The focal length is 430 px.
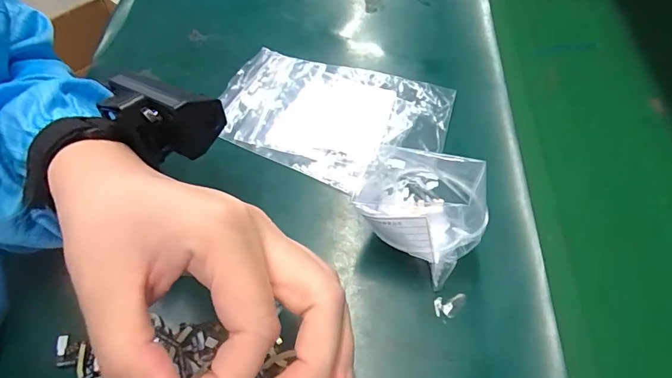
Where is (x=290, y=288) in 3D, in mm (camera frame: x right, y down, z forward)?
(-17, 38, 162)

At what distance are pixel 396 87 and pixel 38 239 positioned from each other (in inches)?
10.40

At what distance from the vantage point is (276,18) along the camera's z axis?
0.416 meters

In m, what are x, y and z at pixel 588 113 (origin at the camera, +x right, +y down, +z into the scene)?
(0.221, -0.066, 0.375)

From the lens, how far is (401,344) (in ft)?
0.811

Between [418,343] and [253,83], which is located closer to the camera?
[418,343]

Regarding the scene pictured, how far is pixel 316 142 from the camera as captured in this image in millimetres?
318

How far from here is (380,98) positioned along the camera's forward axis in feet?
1.118

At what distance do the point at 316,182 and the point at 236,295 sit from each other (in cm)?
16.4

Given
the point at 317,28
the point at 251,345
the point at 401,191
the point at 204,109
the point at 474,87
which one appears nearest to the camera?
the point at 251,345

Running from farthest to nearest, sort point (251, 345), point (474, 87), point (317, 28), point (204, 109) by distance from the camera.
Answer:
point (317, 28) → point (474, 87) → point (204, 109) → point (251, 345)

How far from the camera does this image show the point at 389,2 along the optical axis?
1.355 ft

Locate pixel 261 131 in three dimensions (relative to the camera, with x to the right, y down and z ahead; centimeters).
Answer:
(-5.7, -4.4, 32.5)

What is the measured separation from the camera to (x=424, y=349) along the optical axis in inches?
9.60

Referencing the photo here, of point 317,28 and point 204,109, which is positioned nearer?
point 204,109

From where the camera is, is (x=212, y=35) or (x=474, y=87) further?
(x=212, y=35)

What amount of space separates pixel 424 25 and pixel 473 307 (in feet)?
0.848

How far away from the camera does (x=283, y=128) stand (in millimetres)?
326

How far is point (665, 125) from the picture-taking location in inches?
13.53

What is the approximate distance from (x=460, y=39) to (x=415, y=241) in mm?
219

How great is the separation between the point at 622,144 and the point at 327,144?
24.6cm

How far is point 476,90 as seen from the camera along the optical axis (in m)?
0.343

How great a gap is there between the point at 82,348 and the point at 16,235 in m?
0.073
